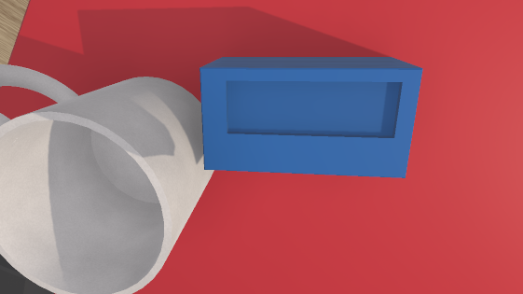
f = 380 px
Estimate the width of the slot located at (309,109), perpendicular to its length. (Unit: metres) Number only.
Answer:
0.023
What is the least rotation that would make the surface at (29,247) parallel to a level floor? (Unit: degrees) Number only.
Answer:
90
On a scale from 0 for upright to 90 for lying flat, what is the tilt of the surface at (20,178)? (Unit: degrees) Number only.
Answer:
0
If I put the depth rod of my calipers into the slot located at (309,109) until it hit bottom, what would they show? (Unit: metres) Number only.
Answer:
0.003
